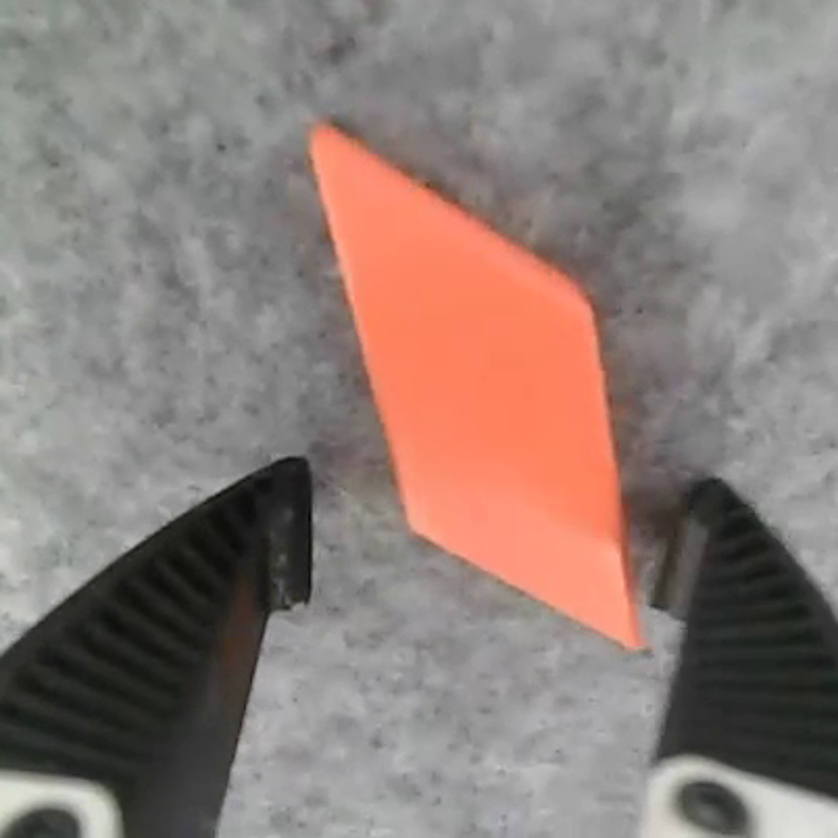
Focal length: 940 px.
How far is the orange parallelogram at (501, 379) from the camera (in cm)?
10.8
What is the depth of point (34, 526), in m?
0.129
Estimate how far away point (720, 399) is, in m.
0.114
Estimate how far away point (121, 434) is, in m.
0.122
